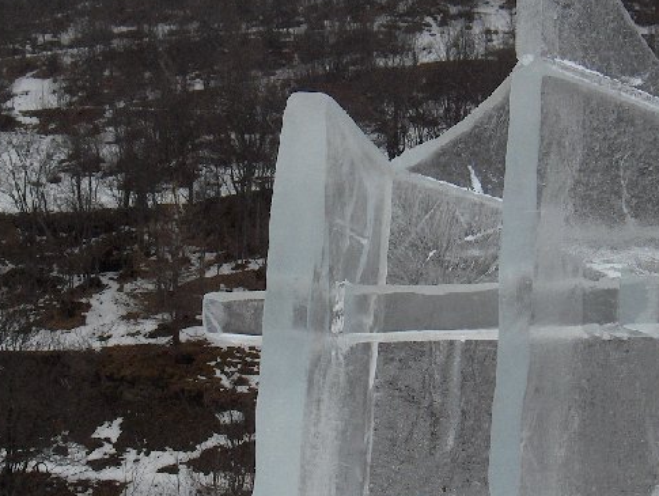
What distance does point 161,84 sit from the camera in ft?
139

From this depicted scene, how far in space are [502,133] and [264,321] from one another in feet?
2.37

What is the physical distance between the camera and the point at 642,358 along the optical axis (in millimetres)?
1949

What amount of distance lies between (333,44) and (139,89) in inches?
286

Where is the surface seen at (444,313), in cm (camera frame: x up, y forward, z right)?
(-11, 199, 20)

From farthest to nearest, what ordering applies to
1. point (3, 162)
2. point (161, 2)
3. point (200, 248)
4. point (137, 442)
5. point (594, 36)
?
1. point (161, 2)
2. point (3, 162)
3. point (200, 248)
4. point (137, 442)
5. point (594, 36)

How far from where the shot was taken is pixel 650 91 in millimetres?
2052

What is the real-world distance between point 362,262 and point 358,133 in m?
0.24

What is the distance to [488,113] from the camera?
7.33 ft

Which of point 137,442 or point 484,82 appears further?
point 484,82

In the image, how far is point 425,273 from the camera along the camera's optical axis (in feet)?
7.33

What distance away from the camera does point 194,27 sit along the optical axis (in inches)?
1912

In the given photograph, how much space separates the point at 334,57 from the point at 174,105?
643cm

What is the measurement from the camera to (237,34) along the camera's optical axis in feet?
151

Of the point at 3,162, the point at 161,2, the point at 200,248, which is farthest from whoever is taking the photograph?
the point at 161,2

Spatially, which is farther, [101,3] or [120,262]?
[101,3]

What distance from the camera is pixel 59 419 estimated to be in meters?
23.2

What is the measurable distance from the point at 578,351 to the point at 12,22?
51.9m

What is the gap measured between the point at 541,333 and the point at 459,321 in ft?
0.88

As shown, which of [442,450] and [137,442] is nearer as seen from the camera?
[442,450]

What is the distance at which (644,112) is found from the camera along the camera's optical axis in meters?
2.02

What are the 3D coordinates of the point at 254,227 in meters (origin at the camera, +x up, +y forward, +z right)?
(0.54, 31.53, -2.01)

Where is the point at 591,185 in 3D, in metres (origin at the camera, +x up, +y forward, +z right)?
(0.10, 1.96, 0.44)
